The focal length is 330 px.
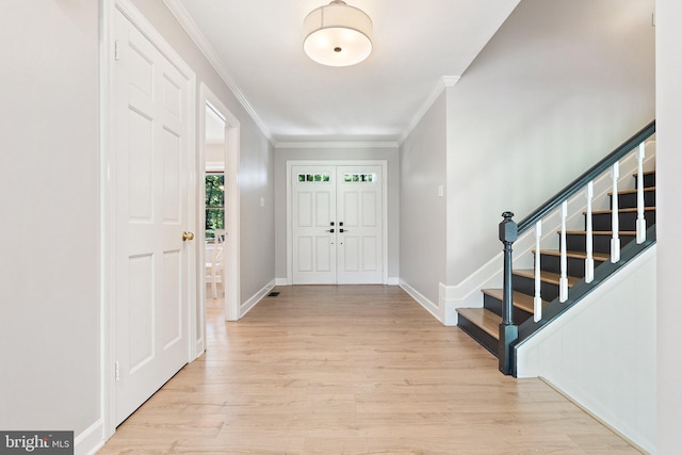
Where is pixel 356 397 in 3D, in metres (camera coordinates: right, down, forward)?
(0.09, 0.95, 1.84)

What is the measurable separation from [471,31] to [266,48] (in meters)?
1.52

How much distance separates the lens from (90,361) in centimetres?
137

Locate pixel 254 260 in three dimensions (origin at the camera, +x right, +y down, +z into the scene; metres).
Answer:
(-1.10, 0.42, 4.16)

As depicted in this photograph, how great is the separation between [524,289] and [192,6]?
10.7 ft

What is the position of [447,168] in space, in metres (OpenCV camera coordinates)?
(1.01, -0.56, 3.16)

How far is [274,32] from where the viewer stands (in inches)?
92.4

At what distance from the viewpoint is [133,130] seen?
168 cm

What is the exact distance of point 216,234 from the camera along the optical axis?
16.7 ft

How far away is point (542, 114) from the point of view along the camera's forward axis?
3.21 meters

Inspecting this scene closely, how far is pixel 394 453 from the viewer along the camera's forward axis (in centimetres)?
138

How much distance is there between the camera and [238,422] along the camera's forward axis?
1609 mm

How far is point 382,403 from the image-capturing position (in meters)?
1.78

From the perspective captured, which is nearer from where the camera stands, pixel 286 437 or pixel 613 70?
pixel 286 437

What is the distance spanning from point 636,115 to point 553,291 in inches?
88.4

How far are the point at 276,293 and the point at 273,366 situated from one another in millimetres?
2641

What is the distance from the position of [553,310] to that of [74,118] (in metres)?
2.69

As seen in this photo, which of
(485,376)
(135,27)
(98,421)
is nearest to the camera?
(98,421)

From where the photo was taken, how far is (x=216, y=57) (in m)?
2.69

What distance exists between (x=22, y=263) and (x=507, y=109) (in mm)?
3592

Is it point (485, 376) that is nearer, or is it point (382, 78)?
point (485, 376)

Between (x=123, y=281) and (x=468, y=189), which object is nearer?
(x=123, y=281)

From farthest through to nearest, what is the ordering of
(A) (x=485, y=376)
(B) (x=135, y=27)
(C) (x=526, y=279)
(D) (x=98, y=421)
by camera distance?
(C) (x=526, y=279) → (A) (x=485, y=376) → (B) (x=135, y=27) → (D) (x=98, y=421)
